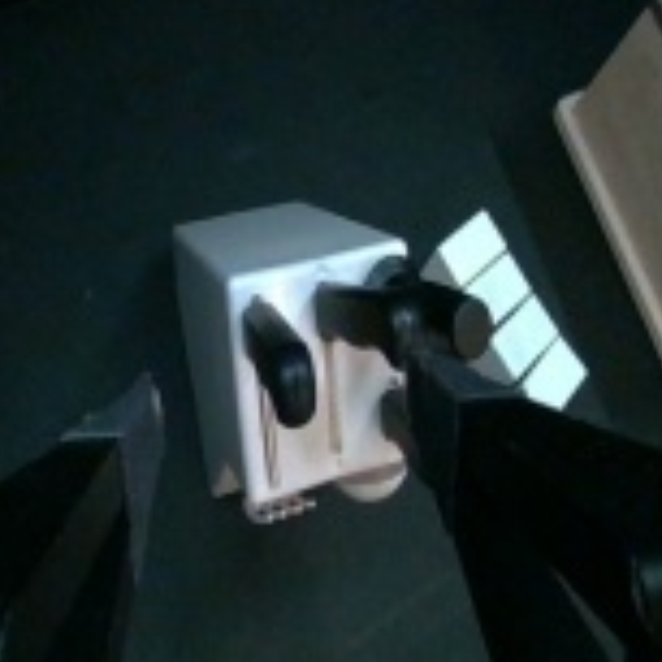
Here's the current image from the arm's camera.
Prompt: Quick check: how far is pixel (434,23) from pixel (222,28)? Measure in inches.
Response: 5.9

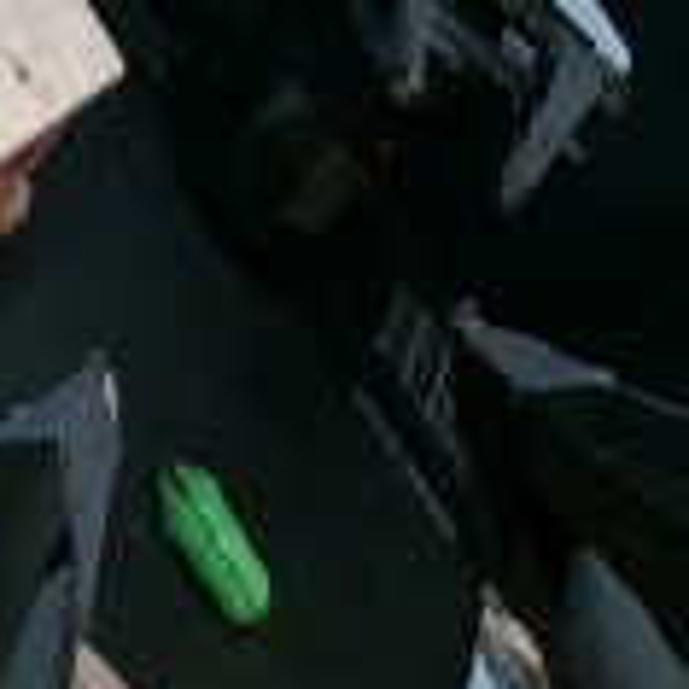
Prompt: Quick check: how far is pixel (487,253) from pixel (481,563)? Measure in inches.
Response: 8.5

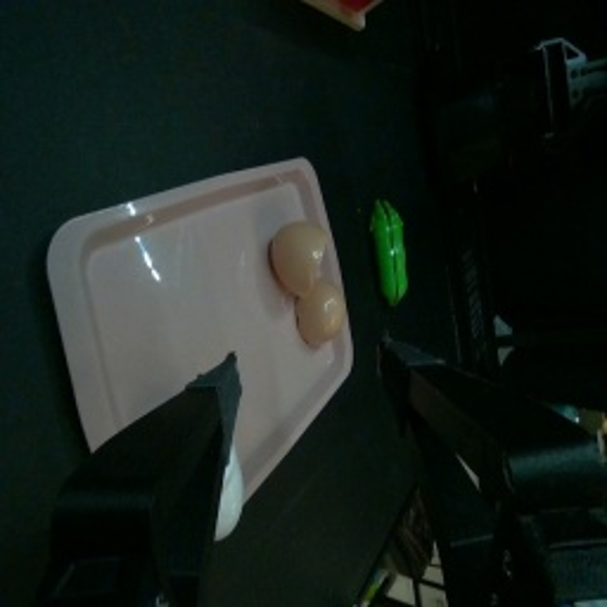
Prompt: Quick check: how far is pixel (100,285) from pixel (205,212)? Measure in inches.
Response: 3.0

